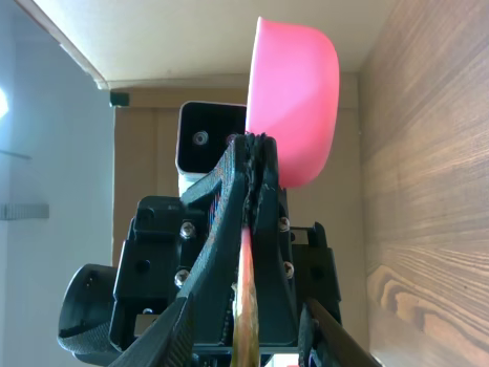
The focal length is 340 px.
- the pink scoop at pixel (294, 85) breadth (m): 0.03
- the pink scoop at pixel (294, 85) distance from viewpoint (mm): 123
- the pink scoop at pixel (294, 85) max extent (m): 0.06
